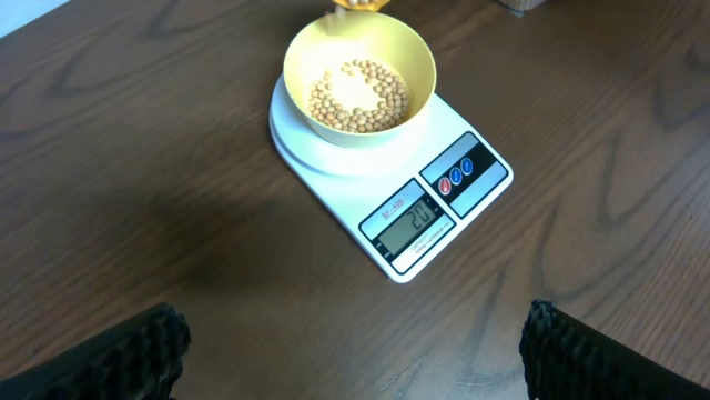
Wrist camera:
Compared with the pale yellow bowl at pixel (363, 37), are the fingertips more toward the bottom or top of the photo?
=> The fingertips are closer to the bottom edge than the pale yellow bowl at pixel (363, 37).
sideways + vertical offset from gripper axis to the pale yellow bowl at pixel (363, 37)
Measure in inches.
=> Just 0.2 in right and 2.4 in up.
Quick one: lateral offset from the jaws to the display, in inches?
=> Roughly 1.9 in right.
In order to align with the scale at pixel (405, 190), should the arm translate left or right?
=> My answer: right.
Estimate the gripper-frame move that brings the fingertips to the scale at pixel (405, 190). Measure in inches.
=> Move the gripper 1.6 in right, 2.2 in down and 8.4 in forward.
